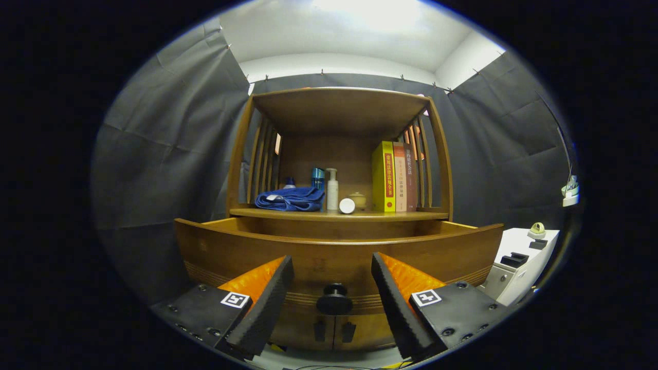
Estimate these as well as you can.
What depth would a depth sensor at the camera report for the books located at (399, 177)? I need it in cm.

~55.1 cm

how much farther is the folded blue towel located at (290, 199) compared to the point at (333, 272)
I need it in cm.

~28.5 cm

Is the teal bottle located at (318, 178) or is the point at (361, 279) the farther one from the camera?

the teal bottle located at (318, 178)

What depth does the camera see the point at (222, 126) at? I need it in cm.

~81.8 cm

